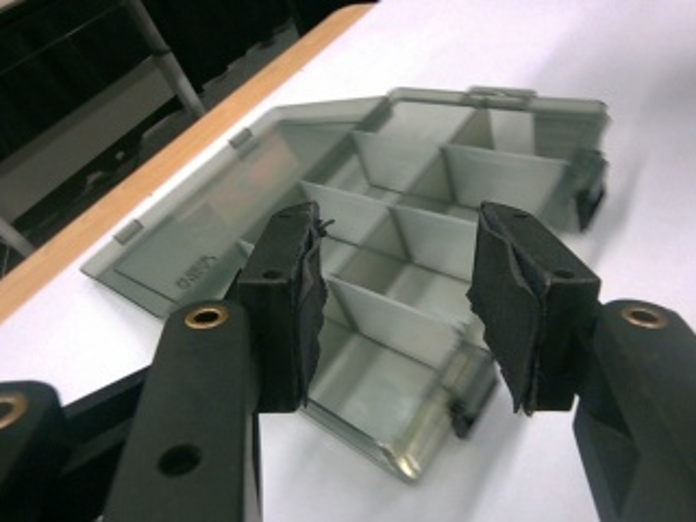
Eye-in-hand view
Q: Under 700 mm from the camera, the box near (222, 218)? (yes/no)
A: Yes.
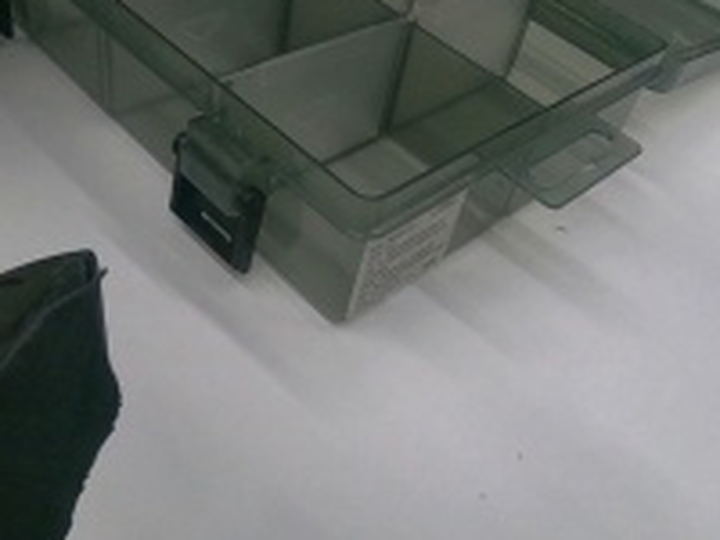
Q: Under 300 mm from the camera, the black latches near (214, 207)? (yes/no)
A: Yes.
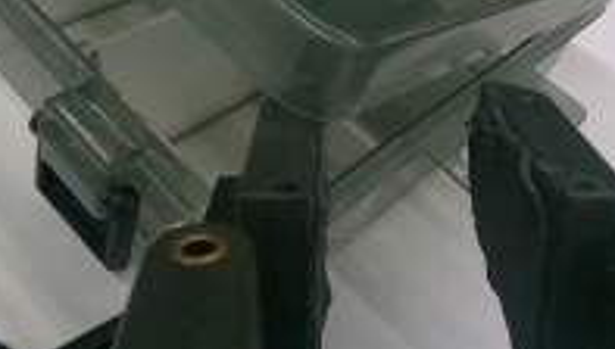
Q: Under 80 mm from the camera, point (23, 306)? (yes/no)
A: No.
